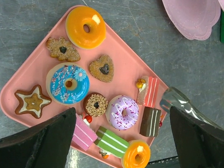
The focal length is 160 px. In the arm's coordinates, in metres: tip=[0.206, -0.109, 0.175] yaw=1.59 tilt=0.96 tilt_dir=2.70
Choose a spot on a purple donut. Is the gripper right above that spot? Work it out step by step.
Purple donut: at (123, 112)
Going straight down, the gripper lands at: (77, 99)
Gap right in the picture ≈ 0.095 m
Gap up in the picture ≈ -0.033 m
Picture right, in the arm's axes = (cos(yaw), sin(yaw)) = (cos(1.59), sin(1.59)) = (-0.019, 1.000)
Picture up, in the arm's axes = (-sin(yaw), cos(yaw)) = (-1.000, -0.019)
Move = gap right * picture right + gap up * picture up = 0.095 * (-0.019, 1.000) + (-0.033) * (-1.000, -0.019) = (0.031, 0.096) m
Target = tip + move = (0.206, -0.109) + (0.031, 0.096) = (0.237, -0.013) m
Length of the move = sqrt(0.031^2 + 0.096^2) = 0.101 m
Lined up (within 0.02 m)? 0.101 >= 0.02, so no
